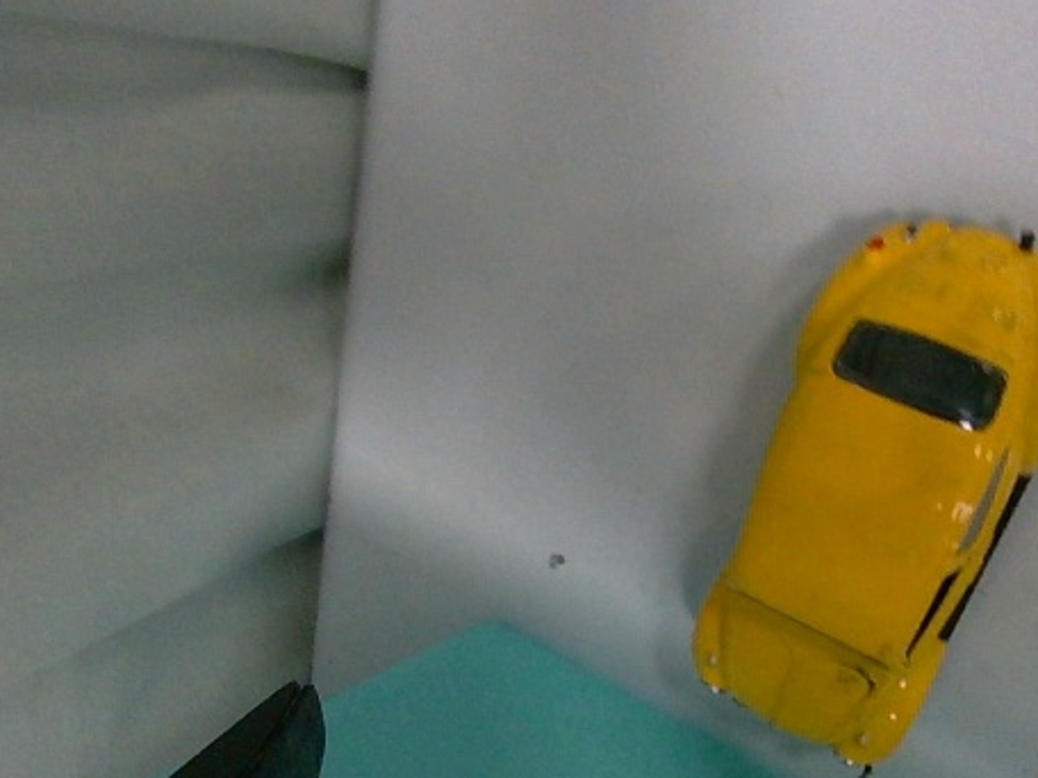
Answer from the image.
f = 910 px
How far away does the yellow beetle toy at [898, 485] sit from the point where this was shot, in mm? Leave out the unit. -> 144
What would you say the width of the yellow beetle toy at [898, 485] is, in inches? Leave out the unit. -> 1.6
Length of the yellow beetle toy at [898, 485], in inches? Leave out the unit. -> 3.7
